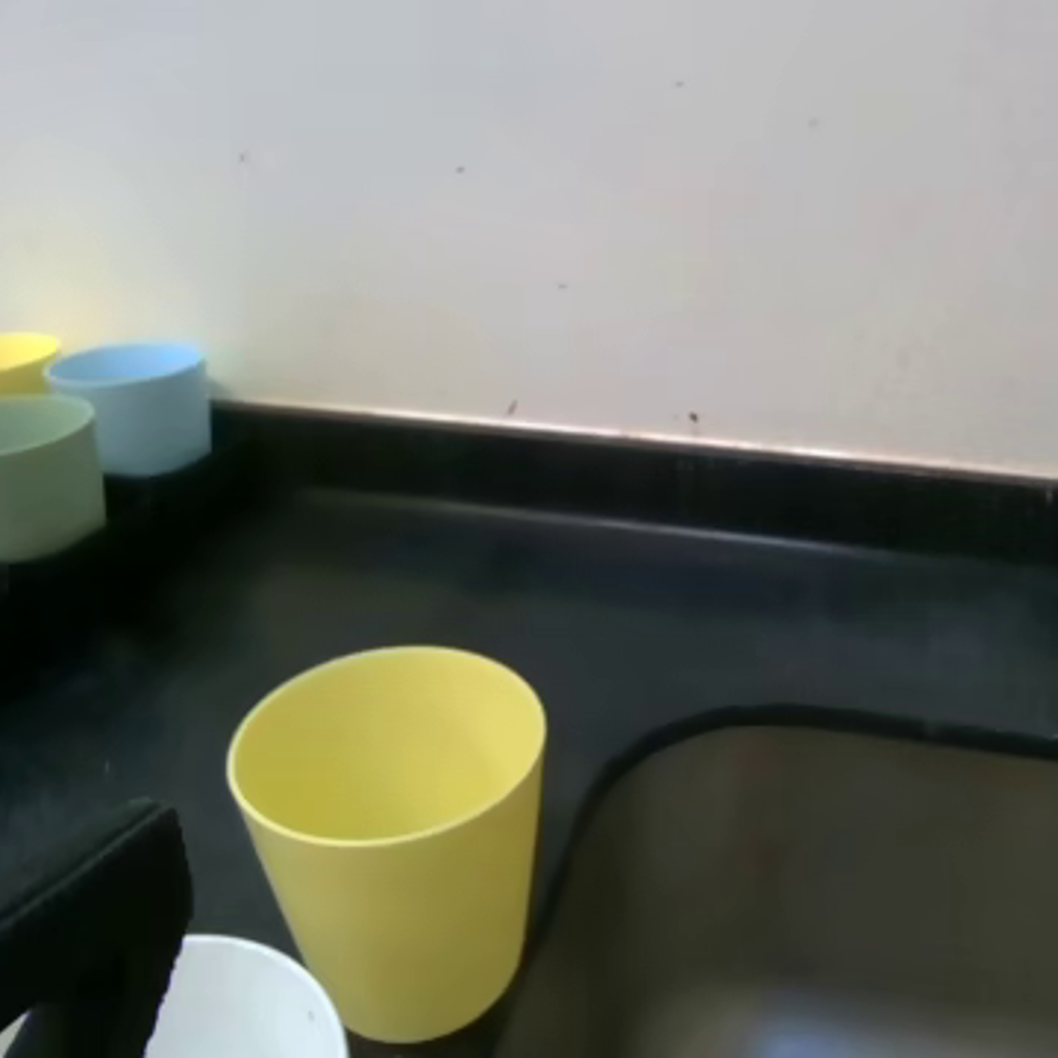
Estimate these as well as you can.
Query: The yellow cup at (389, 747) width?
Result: Just about 0.067 m.
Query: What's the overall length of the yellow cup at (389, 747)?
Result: I'd say 0.100 m.
